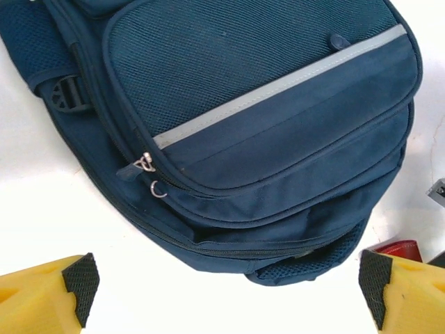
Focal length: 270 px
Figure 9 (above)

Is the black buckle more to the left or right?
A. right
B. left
B
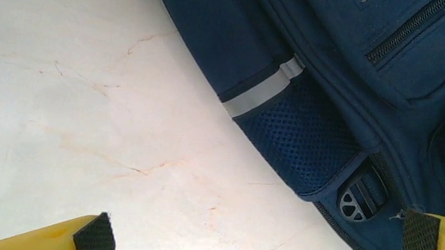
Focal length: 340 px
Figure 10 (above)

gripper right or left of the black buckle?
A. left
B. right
A
